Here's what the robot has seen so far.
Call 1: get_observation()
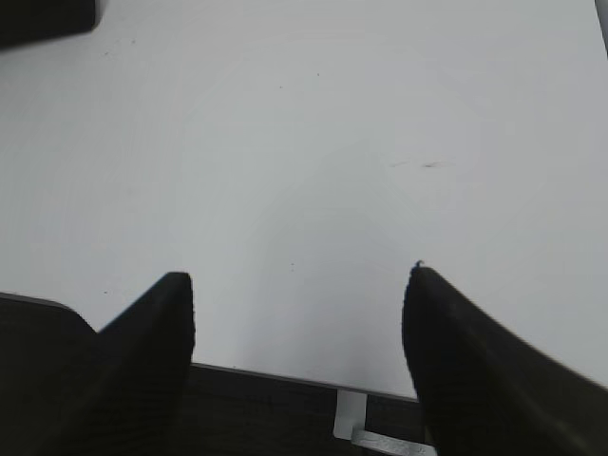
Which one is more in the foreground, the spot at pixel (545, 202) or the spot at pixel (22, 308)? spot at pixel (22, 308)
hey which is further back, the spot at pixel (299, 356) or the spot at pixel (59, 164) spot at pixel (59, 164)
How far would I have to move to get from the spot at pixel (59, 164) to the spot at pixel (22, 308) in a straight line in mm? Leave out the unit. 110
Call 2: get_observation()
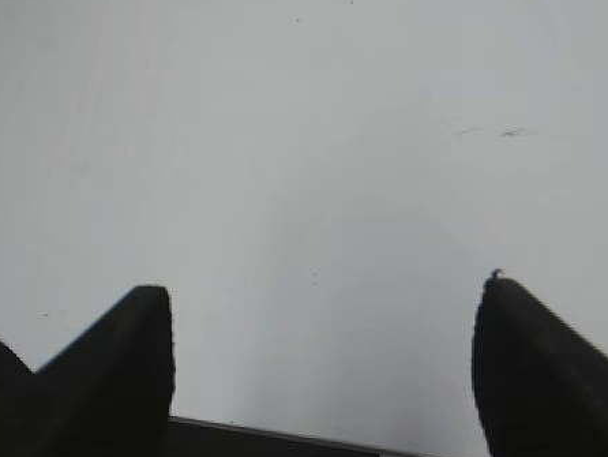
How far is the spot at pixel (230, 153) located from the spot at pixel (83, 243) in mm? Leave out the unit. 86
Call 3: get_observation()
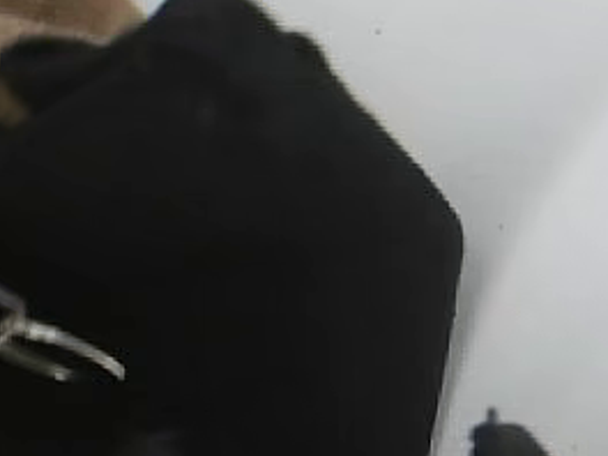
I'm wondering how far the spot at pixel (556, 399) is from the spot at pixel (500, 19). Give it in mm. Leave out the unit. 114
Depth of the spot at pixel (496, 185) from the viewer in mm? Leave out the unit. 325
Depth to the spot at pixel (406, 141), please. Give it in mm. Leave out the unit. 335
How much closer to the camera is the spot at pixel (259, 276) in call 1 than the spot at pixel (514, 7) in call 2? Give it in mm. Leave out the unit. 75
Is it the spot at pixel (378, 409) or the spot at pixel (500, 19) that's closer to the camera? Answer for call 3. spot at pixel (378, 409)
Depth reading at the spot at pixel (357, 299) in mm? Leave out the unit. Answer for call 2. 328
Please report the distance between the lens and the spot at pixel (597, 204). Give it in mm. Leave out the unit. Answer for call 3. 317
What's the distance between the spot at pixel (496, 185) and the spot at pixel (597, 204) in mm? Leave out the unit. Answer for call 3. 29
